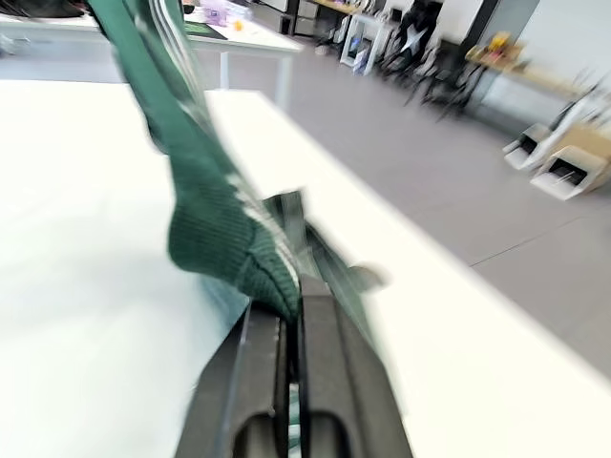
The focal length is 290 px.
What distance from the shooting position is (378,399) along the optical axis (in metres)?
0.058

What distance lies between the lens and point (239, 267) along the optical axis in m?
0.080

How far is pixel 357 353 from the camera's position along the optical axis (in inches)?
2.50

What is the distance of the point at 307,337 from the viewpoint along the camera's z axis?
0.210 ft

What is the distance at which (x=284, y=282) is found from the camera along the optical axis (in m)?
0.074

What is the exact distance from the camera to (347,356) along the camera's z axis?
63 millimetres

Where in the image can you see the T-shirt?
(206, 224)

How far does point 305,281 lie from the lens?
7.9 cm

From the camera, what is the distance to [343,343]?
6.4 cm
